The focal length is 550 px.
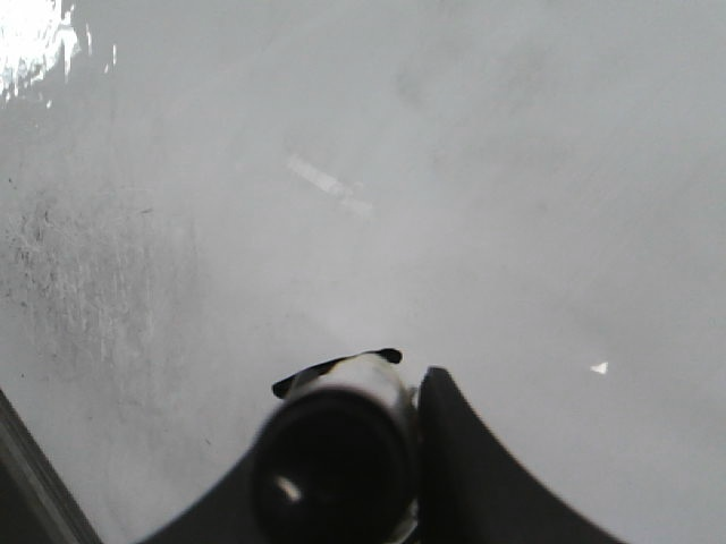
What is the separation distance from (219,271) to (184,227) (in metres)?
0.027

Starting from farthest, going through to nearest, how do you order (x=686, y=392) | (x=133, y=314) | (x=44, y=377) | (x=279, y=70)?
1. (x=44, y=377)
2. (x=133, y=314)
3. (x=279, y=70)
4. (x=686, y=392)

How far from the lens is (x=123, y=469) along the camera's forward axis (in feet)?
0.757

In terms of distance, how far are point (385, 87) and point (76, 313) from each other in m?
0.173

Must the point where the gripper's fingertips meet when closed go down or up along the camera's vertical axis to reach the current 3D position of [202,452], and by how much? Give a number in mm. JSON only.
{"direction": "down", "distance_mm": 42}

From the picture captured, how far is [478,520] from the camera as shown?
64 mm

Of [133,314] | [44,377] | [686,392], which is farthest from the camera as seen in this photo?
[44,377]

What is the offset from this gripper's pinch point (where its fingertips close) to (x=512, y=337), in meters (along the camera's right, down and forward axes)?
(0.042, -0.009, 0.048)

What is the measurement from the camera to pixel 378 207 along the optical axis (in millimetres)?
189

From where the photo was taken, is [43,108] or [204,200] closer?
[204,200]

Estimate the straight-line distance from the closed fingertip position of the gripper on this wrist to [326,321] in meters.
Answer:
0.080

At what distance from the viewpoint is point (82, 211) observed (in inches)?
10.16

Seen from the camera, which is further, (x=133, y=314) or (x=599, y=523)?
(x=133, y=314)

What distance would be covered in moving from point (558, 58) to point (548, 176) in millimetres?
35

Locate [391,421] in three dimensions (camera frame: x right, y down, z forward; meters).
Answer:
(0.004, 0.026, 0.088)

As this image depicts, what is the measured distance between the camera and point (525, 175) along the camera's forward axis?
0.548 ft

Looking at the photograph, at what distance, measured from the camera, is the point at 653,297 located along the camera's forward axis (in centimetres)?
14.9

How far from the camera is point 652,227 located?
150 millimetres

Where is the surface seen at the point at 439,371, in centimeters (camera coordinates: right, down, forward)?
(2.2, 3.3, 16.6)

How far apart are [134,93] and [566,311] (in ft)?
0.668

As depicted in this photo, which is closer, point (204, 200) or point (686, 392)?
point (686, 392)

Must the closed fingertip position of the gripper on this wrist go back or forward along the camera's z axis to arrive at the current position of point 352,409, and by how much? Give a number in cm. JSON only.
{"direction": "back", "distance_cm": 4.0}

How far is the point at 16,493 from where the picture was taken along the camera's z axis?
0.816 feet

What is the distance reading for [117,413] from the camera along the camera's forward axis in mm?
235

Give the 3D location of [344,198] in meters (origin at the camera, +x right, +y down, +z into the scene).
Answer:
(-0.008, -0.022, 0.196)

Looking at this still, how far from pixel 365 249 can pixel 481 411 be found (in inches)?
2.54

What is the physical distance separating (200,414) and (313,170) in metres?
0.104
